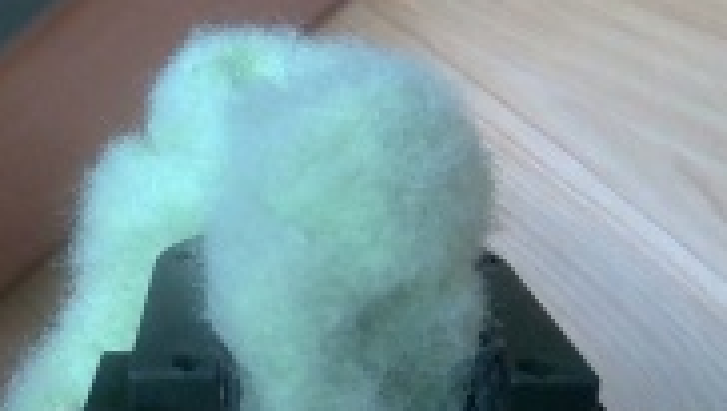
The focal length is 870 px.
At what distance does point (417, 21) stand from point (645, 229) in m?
0.102

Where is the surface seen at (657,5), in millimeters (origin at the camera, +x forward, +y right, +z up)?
(261, 80, 55)

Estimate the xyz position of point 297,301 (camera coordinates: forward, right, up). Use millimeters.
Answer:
(74, -6, -8)

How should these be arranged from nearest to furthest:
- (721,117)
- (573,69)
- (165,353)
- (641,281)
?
(165,353)
(641,281)
(721,117)
(573,69)

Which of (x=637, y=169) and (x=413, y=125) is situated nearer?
(x=413, y=125)

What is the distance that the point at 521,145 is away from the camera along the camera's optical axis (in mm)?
245

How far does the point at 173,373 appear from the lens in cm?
7.2

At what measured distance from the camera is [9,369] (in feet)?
0.813

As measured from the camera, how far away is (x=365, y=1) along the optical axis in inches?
11.63

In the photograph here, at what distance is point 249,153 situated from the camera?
7.8cm

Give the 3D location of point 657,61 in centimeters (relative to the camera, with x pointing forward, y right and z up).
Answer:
(24.9, 7.7, 3.8)

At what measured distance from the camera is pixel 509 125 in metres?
0.250

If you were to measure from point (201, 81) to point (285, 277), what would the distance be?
24mm

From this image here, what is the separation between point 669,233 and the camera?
0.719 feet

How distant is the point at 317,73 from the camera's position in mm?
80

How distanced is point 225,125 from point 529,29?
0.200 metres

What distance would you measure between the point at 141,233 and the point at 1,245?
0.604ft

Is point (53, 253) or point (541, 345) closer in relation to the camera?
point (541, 345)

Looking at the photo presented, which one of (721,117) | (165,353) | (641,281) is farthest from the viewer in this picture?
(721,117)

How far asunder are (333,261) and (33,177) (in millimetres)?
195

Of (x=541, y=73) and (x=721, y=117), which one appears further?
(x=541, y=73)

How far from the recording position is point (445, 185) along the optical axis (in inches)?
3.10
